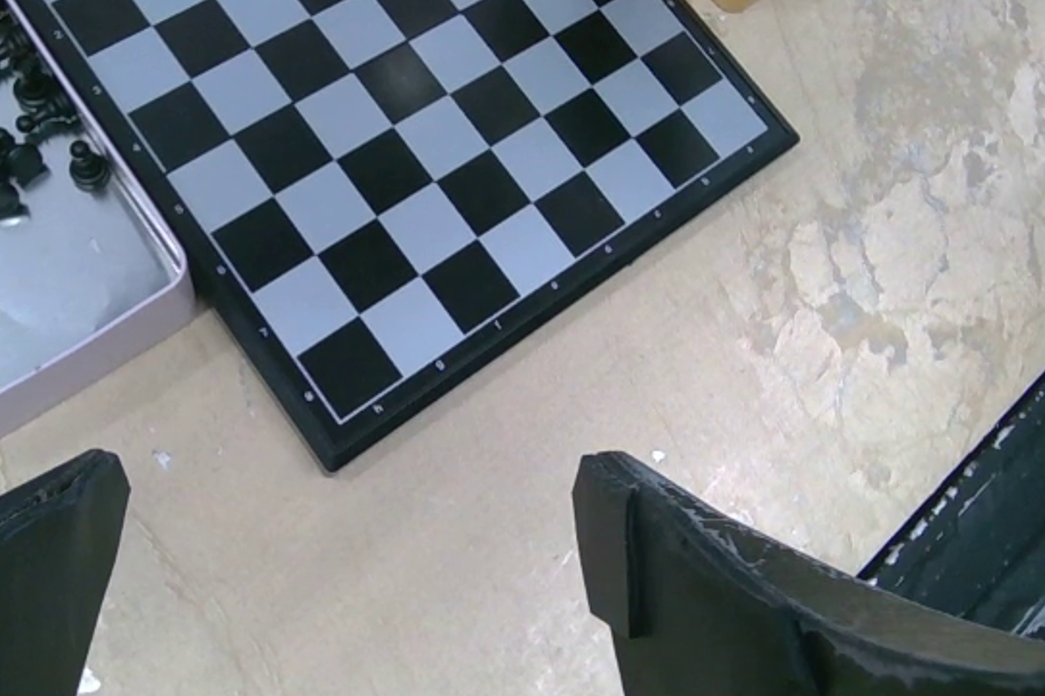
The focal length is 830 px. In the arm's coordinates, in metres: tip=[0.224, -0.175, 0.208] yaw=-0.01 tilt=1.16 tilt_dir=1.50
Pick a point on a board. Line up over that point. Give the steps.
Board: at (417, 95)
Spot straight below the gripper: (311, 545)
Gap right in the picture: about 0.039 m
Gap up in the picture: about 0.196 m
Picture right, in the arm's axes = (cos(yaw), sin(yaw)) = (cos(-0.01), sin(-0.01)) = (1.000, -0.010)
Picture up, in the arm's axes = (-sin(yaw), cos(yaw)) = (0.010, 1.000)
Move = gap right * picture right + gap up * picture up = 0.039 * (1.000, -0.010) + 0.196 * (0.010, 1.000) = (0.041, 0.196) m
Target = tip + move = (0.224, -0.175) + (0.041, 0.196) = (0.265, 0.021) m
Length of the move = sqrt(0.041^2 + 0.196^2) = 0.200 m
Already lined up (within 0.02 m)? 0.200 >= 0.02, so no
